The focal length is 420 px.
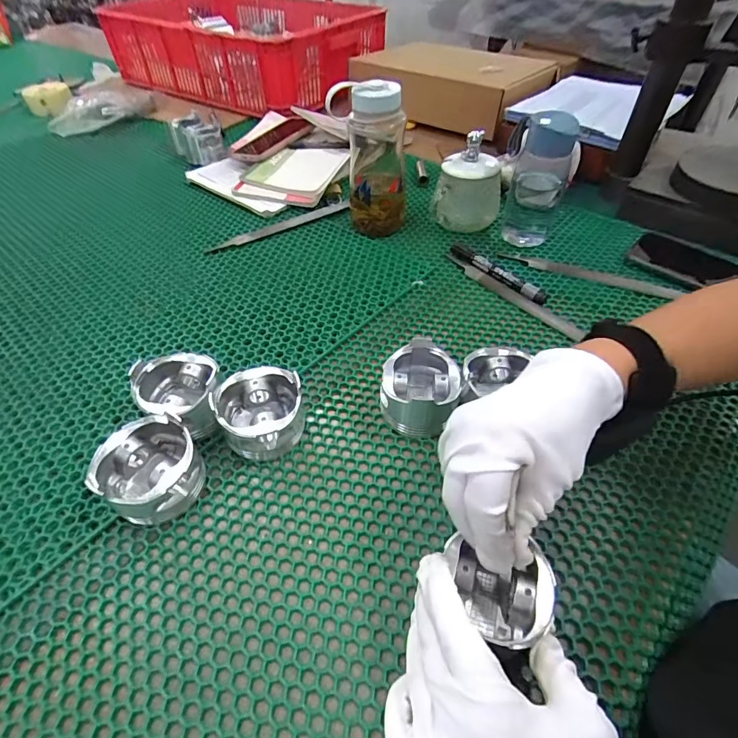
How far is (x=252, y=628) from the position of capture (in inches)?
11.28

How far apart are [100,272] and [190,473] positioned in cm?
37.3

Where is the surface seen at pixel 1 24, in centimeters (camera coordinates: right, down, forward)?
(-117.6, -110.3, 134.2)

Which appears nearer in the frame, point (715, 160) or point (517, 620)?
point (517, 620)

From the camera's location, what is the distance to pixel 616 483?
0.353 m

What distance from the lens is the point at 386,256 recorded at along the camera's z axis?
0.568 m

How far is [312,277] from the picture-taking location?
53.7 centimetres

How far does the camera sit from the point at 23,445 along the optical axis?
1.237 ft

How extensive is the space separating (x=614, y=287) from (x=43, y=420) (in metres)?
0.640

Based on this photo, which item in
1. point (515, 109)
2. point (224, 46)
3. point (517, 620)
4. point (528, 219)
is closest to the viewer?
point (517, 620)

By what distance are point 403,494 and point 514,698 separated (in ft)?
0.527

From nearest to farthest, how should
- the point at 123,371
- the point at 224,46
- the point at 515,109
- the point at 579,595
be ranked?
the point at 579,595 → the point at 123,371 → the point at 515,109 → the point at 224,46

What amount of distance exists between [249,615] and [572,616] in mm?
223

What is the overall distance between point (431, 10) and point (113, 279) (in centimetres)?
219.7

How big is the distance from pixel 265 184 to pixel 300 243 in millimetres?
153

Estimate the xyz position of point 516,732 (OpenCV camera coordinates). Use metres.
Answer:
(0.069, 0.171, 0.197)

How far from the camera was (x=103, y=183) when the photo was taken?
708 mm

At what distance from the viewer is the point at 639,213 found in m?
0.589

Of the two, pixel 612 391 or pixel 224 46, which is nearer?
pixel 612 391

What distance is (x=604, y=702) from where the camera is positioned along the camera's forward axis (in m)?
0.258

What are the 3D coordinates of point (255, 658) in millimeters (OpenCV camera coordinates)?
(-75, 190, 275)

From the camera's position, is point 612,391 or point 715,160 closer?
point 612,391

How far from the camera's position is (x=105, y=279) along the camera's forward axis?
0.542 meters
